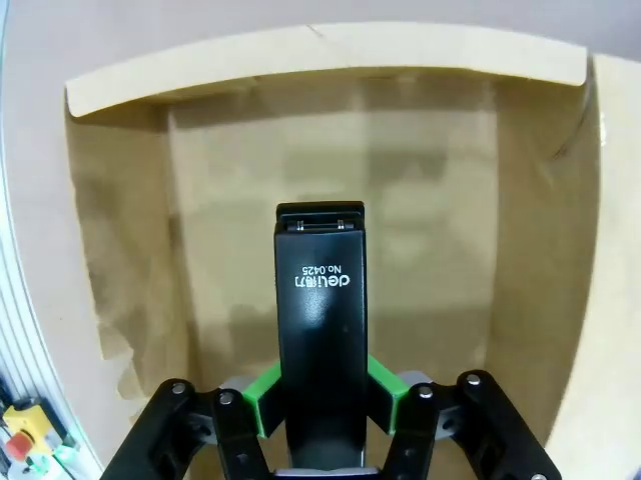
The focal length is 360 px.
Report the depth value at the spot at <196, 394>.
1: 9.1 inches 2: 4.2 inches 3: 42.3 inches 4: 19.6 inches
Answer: 2: 4.2 inches
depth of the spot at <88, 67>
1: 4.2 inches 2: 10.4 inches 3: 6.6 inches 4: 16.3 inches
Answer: 3: 6.6 inches
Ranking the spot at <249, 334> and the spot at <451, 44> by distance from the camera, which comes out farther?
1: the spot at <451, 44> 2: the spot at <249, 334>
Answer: 2: the spot at <249, 334>
